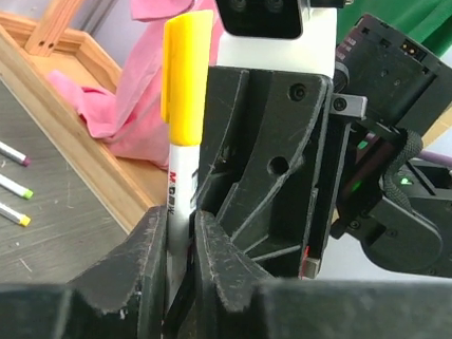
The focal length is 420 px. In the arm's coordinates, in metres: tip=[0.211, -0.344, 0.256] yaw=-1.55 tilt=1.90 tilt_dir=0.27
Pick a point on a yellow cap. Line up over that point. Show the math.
Yellow cap: pixel (187, 38)
Spot straight below the gripper: (178, 218)
Gap right in the image ~ -0.035 m (as if seen from straight overhead; perspective puts the point's pixel right of the landing spot)
Gap up in the image ~ 0.000 m
Image right, in the arm's axes = (cos(yaw), sin(yaw)) = (cos(-1.55), sin(-1.55)) = (0.021, -1.000)
Image up, in the arm's axes = (-sin(yaw), cos(yaw)) = (1.000, 0.021)
Move = gap right * image right + gap up * image up = -0.035 * (0.021, -1.000) + 0.000 * (1.000, 0.021) = (-0.001, 0.035) m
Goal = tip + move = (0.211, -0.344) + (-0.001, 0.035) = (0.210, -0.309) m
Length of the move = sqrt((-0.001)**2 + 0.035**2) = 0.035 m
Lined up before moving (within 0.02 m)? 0.035 >= 0.02, so no
